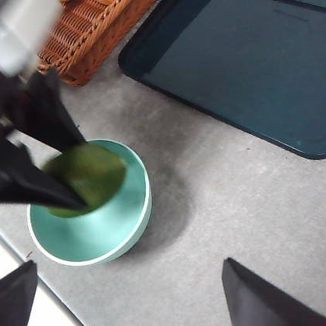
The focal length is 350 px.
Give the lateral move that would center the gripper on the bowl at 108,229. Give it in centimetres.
2.1 to the left
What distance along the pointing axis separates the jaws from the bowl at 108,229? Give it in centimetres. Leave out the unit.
20.6
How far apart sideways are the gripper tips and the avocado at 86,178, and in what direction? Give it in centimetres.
3.4 to the left
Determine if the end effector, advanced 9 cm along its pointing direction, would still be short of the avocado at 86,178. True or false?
true
